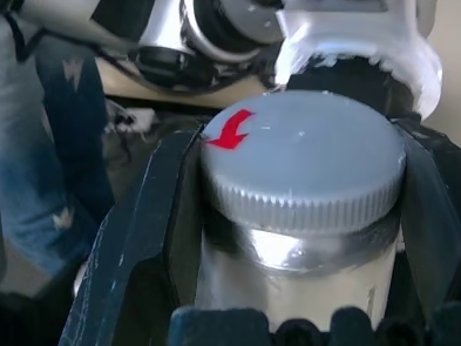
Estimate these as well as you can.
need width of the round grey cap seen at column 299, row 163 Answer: 4.7 centimetres
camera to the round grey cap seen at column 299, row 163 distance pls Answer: 10.5 centimetres
